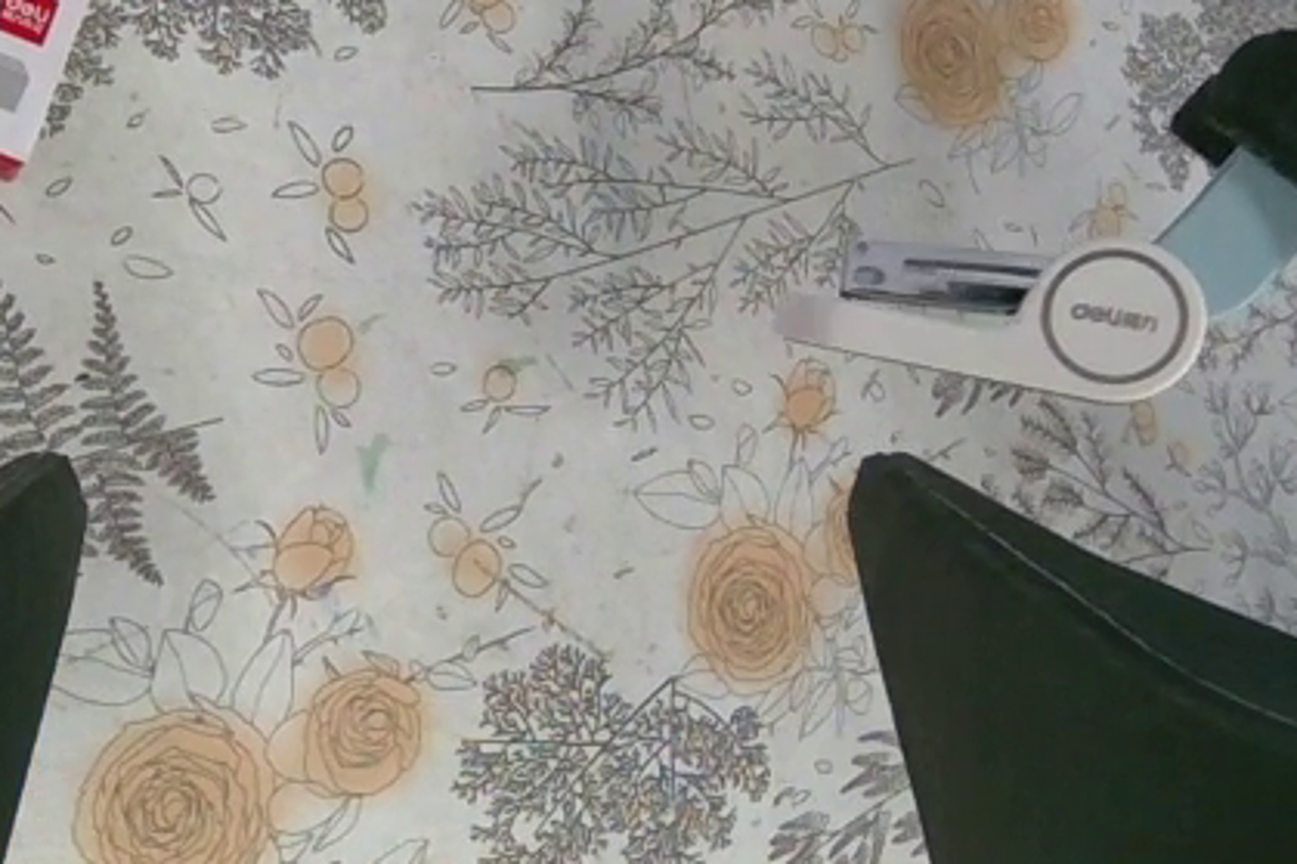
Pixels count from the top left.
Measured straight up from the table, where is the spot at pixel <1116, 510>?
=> 0.000 meters
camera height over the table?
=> 0.270 meters
